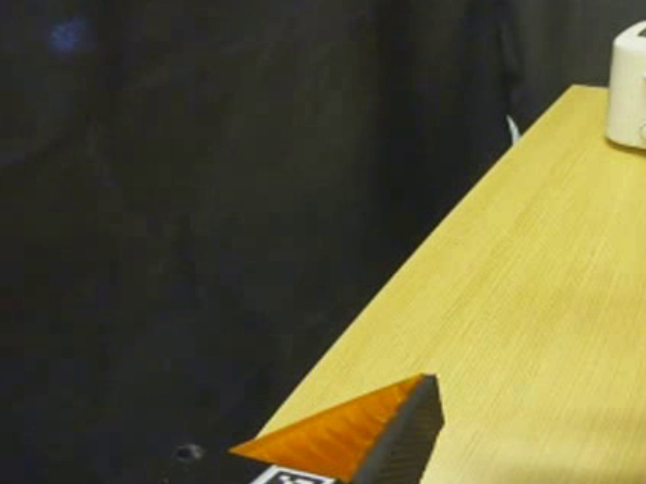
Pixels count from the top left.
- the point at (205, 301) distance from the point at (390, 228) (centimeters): 30.5
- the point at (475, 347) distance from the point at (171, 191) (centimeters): 33.6
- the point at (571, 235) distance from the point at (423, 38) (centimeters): 40.5
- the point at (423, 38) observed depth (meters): 0.611
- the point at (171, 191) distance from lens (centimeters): 48.0
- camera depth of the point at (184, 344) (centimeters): 53.6
